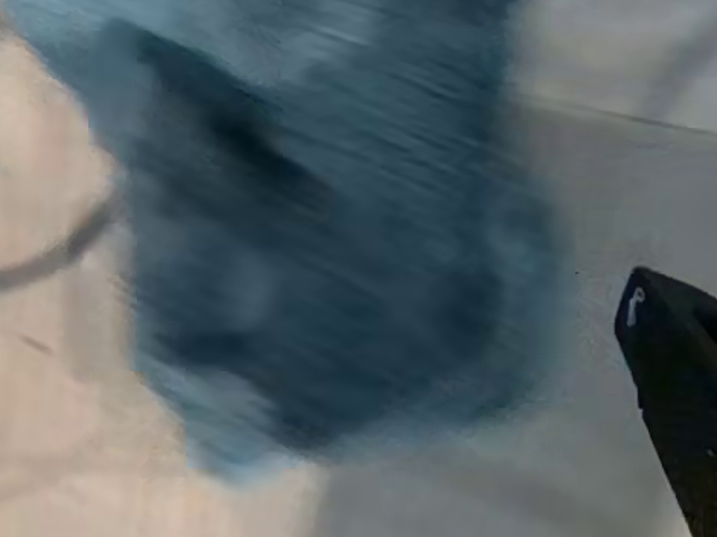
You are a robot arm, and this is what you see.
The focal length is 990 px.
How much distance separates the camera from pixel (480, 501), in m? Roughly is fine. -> Around 0.27m.
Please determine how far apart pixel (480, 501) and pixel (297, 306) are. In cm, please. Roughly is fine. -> Around 8cm.
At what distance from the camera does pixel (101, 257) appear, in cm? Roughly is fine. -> Around 24cm.
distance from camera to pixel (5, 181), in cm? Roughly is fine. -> Around 23cm.
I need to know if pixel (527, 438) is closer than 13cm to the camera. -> Nope.
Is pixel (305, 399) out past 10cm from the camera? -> Yep.
